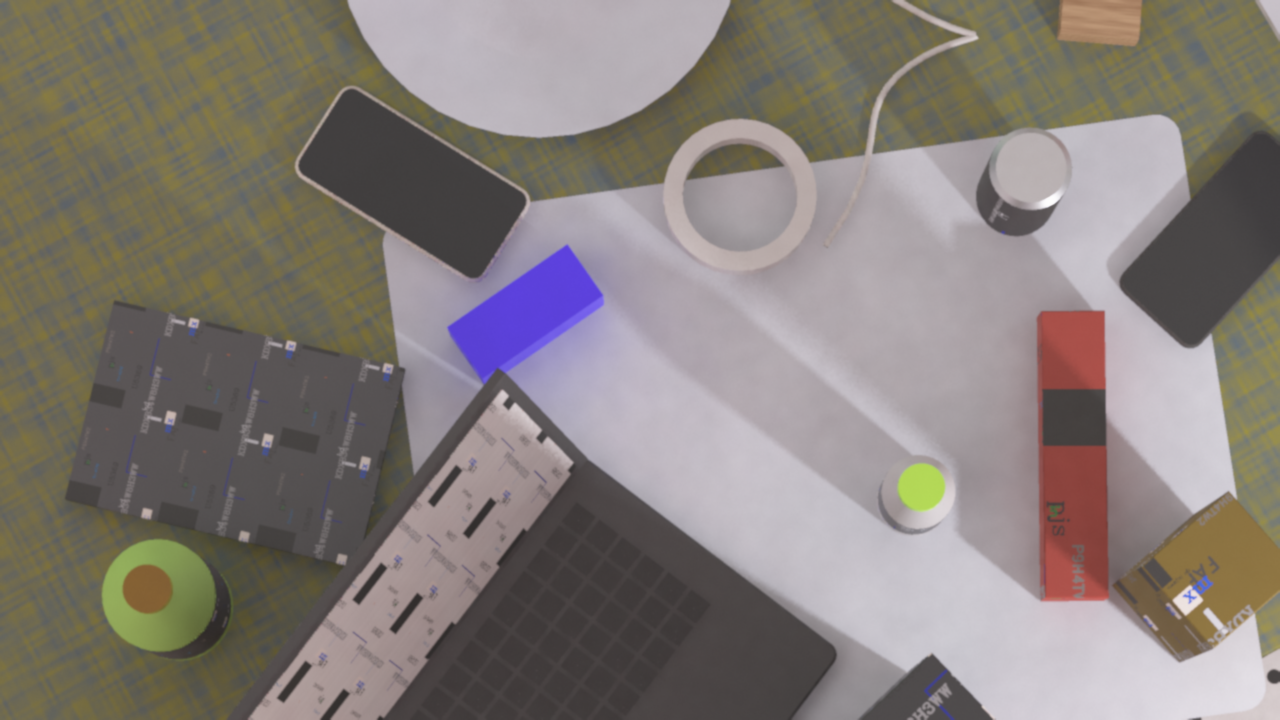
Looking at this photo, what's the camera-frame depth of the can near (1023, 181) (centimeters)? 300 centimetres from the camera.
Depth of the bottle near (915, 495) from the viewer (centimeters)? 300 centimetres.
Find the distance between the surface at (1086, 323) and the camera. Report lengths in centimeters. The surface at (1086, 323) sits about 309 centimetres away.
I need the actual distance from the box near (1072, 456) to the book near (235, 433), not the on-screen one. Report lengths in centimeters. Close to 55 centimetres.
